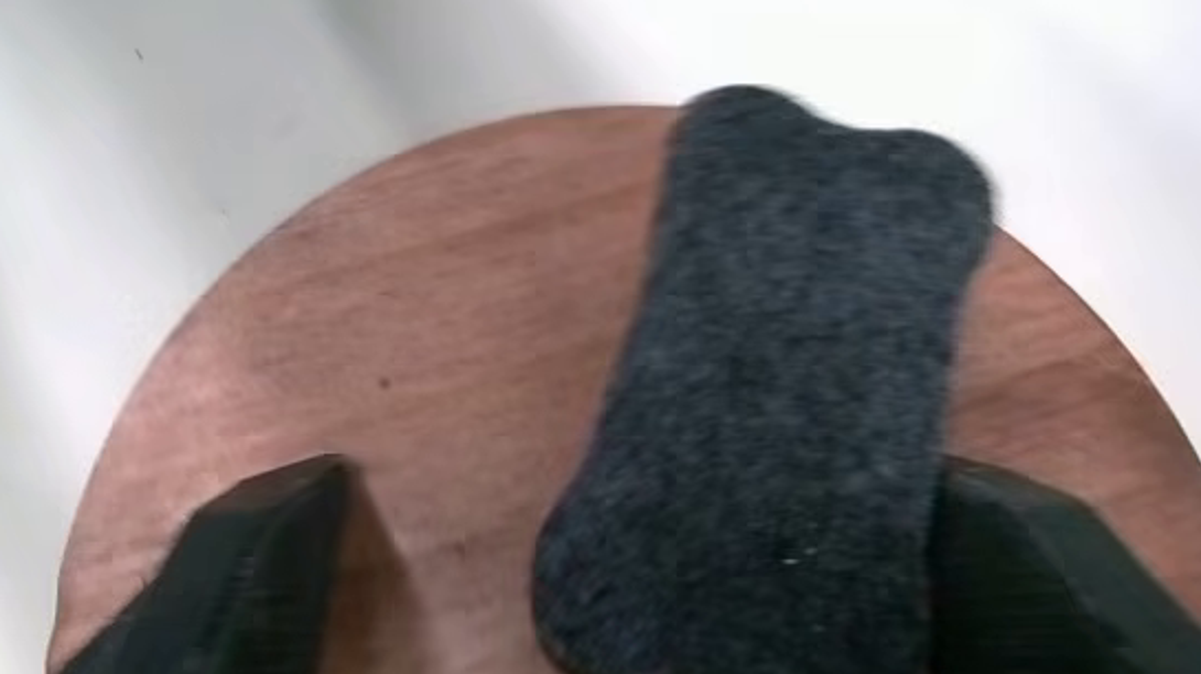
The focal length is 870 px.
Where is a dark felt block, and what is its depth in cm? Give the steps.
Pixel: (728, 553)
Opposite edges: (615, 372), (937, 458)
Span in the image = sqrt((937 - 615)^2 + (458 - 372)^2) = 333 px
Actual span: about 3.4 cm
Distance from the camera = focal length * actual span / span in the image = 870 * 3.4 / 333 = 8.9 cm
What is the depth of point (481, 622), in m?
0.106
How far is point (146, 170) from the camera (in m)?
0.142
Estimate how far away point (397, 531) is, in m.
0.110
